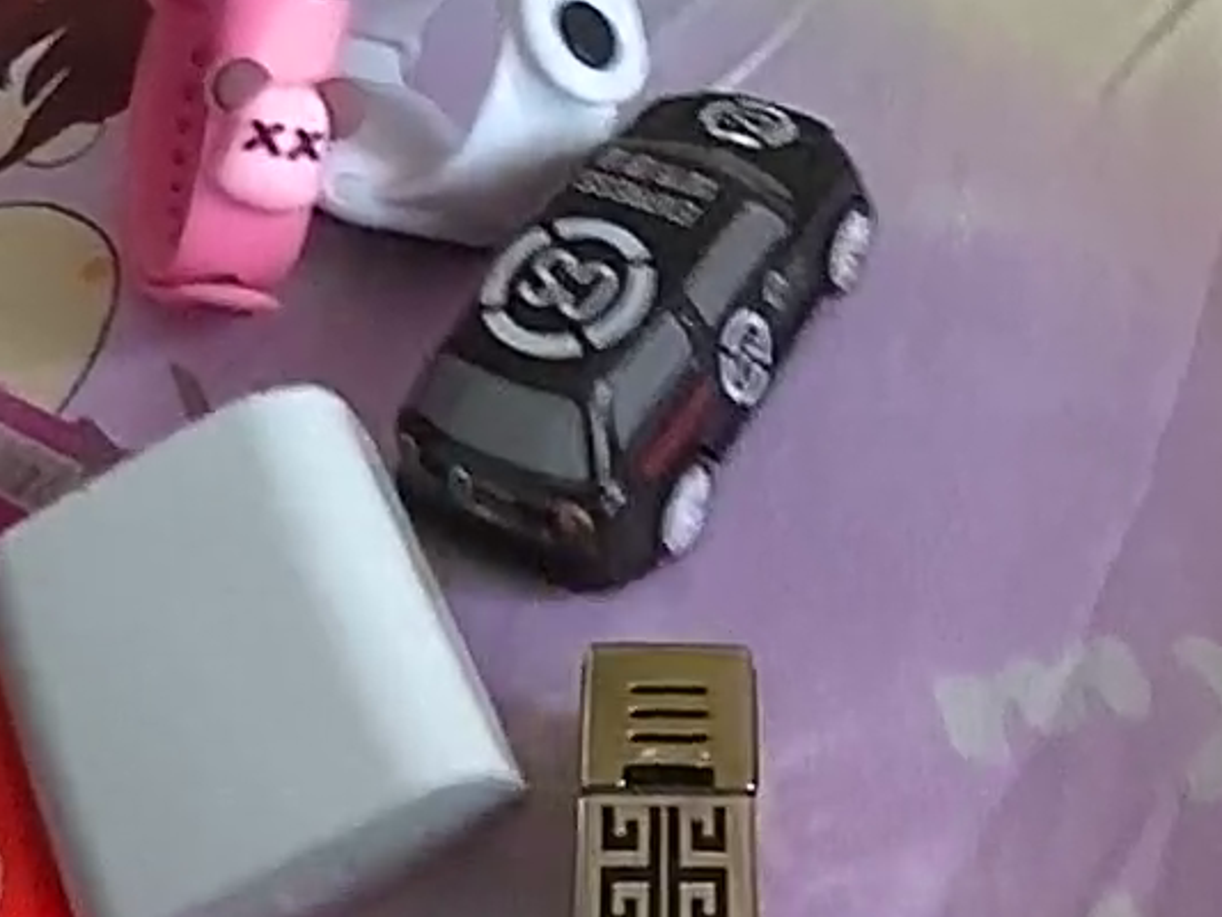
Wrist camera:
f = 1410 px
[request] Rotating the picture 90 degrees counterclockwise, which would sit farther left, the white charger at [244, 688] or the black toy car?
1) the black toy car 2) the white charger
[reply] 1)
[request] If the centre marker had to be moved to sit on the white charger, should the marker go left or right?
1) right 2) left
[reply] 2)
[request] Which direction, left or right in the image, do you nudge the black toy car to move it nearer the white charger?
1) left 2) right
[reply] 1)
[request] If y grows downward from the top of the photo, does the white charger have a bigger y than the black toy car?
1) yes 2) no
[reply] 1)
